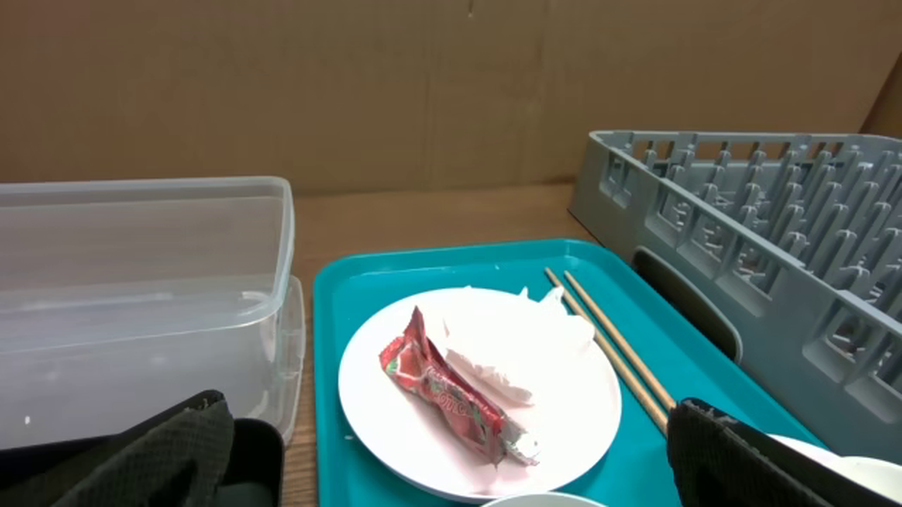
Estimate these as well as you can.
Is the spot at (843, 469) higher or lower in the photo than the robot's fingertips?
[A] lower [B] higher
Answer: A
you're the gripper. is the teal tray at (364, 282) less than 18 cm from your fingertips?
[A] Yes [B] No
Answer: B
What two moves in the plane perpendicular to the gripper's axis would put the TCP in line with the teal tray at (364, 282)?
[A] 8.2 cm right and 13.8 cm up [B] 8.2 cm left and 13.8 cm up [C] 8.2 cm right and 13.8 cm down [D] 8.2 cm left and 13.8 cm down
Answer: D
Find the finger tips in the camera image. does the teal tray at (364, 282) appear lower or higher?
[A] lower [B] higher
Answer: B
